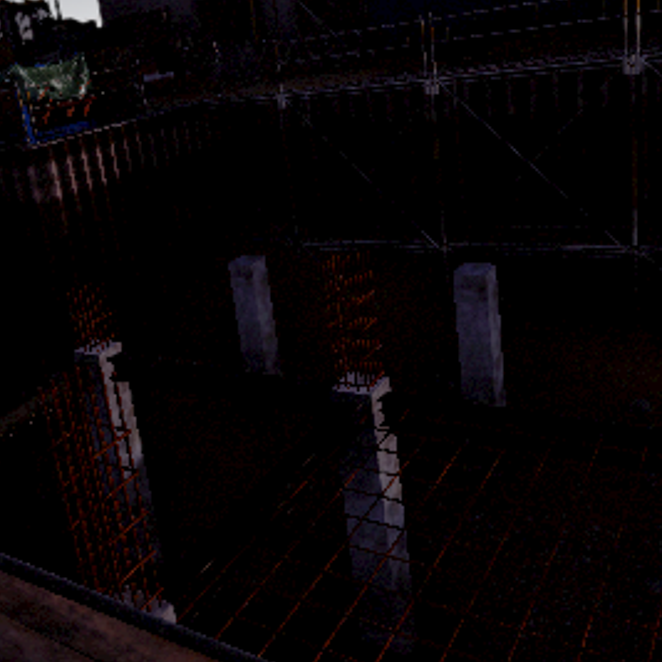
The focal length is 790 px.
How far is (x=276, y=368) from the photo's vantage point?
1861 cm

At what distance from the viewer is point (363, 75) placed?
824 inches

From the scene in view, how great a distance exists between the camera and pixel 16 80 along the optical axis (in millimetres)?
16358

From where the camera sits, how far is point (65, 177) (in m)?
16.9
